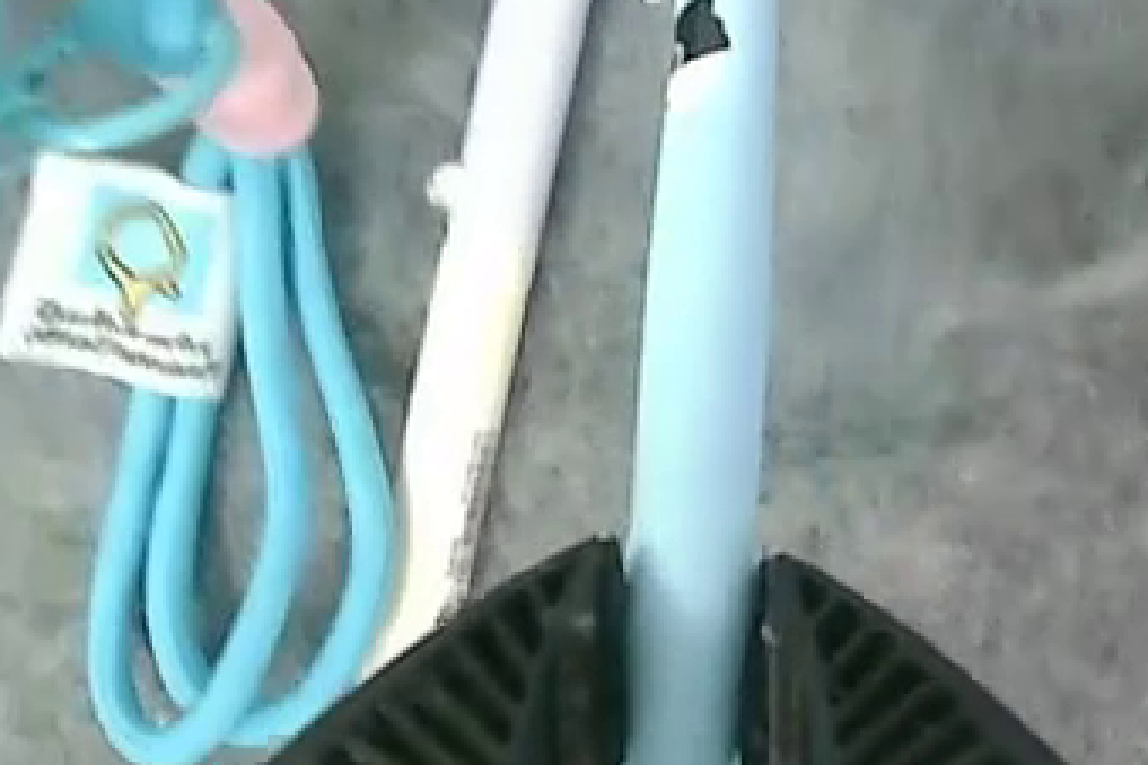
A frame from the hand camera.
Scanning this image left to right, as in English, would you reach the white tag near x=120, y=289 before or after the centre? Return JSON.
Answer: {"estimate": "before"}
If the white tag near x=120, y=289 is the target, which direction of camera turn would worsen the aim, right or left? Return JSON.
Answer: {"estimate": "right"}
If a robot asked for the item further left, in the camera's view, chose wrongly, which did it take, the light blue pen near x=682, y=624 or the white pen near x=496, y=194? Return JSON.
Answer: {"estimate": "the light blue pen"}
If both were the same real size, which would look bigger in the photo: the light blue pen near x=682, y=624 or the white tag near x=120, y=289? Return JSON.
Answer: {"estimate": "the light blue pen"}
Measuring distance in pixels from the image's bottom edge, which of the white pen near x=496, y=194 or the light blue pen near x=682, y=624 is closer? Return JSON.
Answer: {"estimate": "the light blue pen"}
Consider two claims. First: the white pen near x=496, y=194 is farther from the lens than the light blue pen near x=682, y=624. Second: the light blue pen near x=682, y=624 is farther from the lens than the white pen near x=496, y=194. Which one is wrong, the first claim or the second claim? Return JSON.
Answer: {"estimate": "the second claim"}
